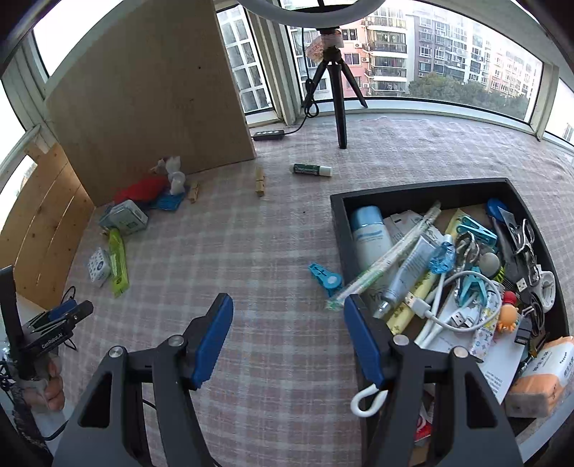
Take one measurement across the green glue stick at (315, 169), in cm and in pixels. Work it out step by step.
Physical span ≈ 7.0 cm
Endpoints: (289, 167), (332, 171)
Span in the image = √((332 − 289)² + (171 − 167)²) = 43 px
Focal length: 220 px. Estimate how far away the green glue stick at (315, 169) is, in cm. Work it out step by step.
Depth = focal length × physical span ÷ span in the image = 220 × 7.0 ÷ 43 = 35.8 cm
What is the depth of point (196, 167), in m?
0.416
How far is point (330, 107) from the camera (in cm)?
44.1
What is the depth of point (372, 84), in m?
0.399
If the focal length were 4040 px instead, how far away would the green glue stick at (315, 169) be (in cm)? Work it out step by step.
Depth = focal length × physical span ÷ span in the image = 4040 × 7.0 ÷ 43 = 657.7 cm
